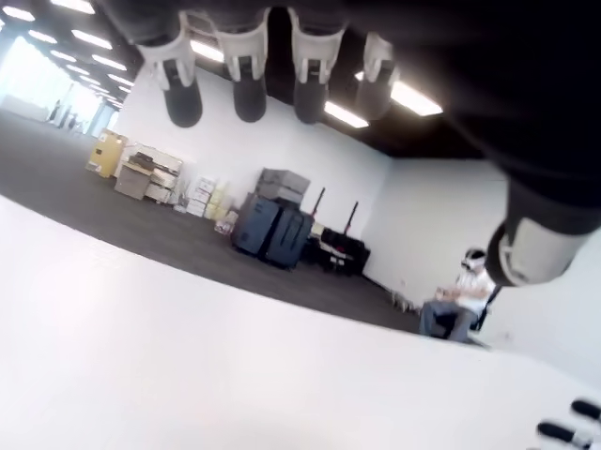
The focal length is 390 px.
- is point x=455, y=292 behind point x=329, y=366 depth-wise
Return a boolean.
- true
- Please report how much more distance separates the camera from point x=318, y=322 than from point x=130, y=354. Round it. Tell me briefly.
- The depth gap between point x=130, y=354 and the farther point x=318, y=322 is 0.25 meters.
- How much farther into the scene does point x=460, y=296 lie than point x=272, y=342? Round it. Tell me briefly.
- The depth of point x=460, y=296 exceeds that of point x=272, y=342 by 2.96 meters.
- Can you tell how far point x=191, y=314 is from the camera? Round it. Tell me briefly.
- Point x=191, y=314 sits 0.34 meters from the camera.
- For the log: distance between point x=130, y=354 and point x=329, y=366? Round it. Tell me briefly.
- Point x=130, y=354 and point x=329, y=366 sit about 0.19 meters from each other.
